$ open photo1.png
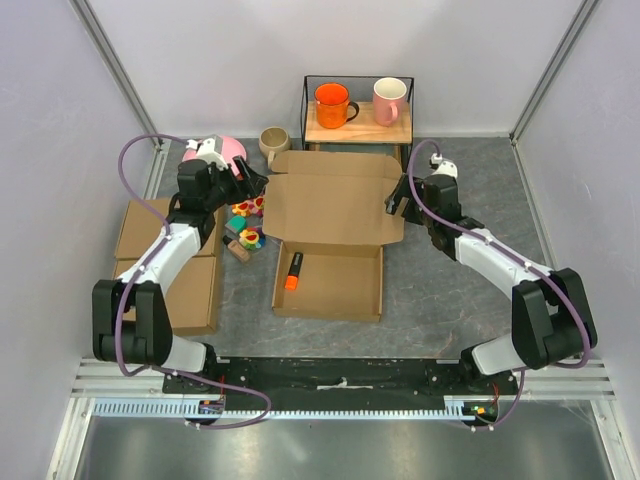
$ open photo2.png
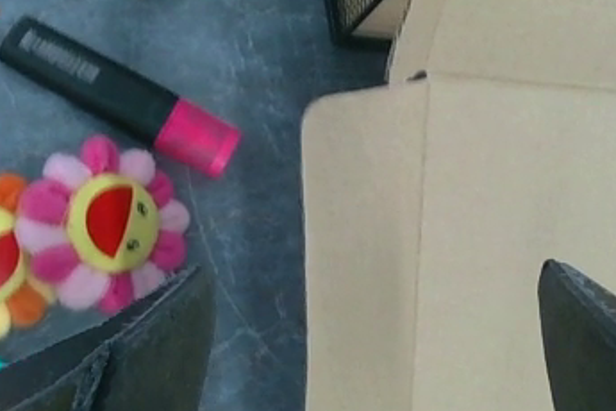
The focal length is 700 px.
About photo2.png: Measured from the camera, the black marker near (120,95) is thirty centimetres away.
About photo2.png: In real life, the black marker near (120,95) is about eleven centimetres long.
